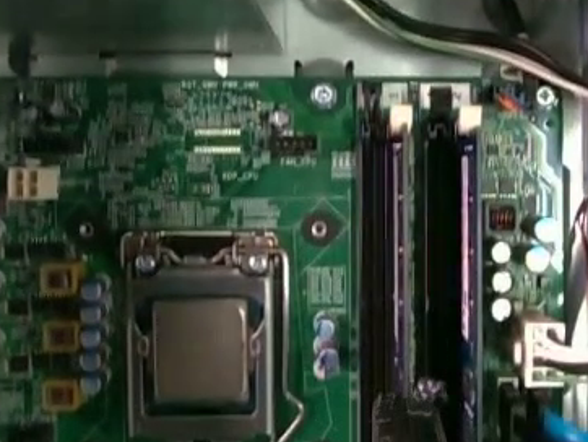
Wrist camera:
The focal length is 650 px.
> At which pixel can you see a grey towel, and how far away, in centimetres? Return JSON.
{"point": null, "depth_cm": null}
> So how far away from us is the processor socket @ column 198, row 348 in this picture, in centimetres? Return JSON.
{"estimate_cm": 20.3}
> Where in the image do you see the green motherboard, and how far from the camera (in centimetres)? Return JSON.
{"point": [257, 212], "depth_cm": 21.0}
